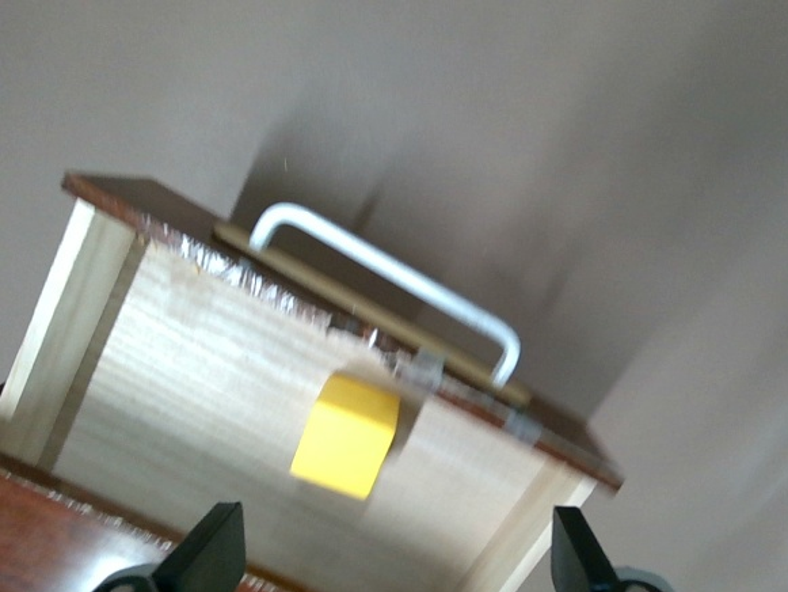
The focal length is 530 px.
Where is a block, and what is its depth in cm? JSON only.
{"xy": [346, 435], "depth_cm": 30.3}
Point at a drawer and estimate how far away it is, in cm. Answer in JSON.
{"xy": [204, 367], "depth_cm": 34.3}
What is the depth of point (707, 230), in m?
0.43
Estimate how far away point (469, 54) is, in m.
0.39
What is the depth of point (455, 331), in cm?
45.7
